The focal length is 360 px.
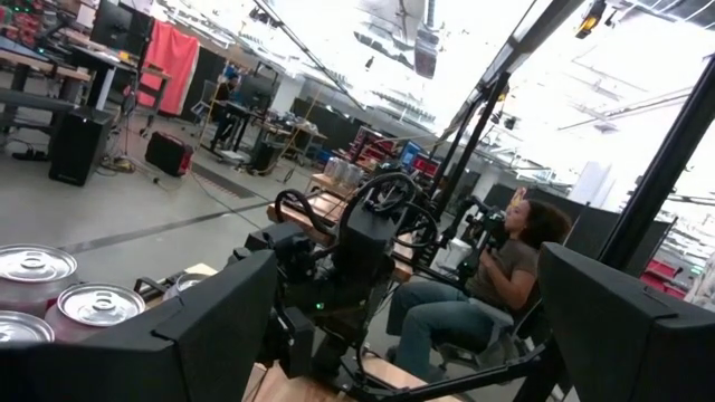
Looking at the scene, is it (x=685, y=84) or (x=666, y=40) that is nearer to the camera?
(x=666, y=40)

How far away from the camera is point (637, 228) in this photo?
1.943ft

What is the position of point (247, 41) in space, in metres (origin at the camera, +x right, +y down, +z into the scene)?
(-1.706, -2.464, 5.466)

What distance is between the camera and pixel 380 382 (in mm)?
761

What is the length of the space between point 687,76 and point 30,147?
5.924 meters

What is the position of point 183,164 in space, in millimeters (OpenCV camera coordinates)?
(-2105, -469, 4308)

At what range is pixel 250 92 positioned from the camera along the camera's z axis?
5.517 m

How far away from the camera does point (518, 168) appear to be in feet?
17.379

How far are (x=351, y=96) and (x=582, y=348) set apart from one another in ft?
18.787

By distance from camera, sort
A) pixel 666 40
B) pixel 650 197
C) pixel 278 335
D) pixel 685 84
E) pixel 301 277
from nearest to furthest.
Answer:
1. pixel 278 335
2. pixel 301 277
3. pixel 650 197
4. pixel 666 40
5. pixel 685 84

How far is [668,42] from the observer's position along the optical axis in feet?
9.818

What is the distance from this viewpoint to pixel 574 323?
0.084 metres

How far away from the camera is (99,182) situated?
3.255 metres

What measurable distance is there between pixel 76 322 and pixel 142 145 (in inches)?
207.42

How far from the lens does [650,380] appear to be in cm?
6.4

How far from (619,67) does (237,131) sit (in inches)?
198.04

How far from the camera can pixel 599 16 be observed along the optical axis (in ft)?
9.381

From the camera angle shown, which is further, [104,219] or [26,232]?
[104,219]

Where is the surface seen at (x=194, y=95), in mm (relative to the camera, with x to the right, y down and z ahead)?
(-2511, -1654, 5481)

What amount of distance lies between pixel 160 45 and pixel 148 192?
2.764 m

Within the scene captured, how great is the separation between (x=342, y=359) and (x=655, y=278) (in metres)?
6.993

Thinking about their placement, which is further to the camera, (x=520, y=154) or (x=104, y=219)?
(x=520, y=154)

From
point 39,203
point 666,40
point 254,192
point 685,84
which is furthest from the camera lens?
point 254,192
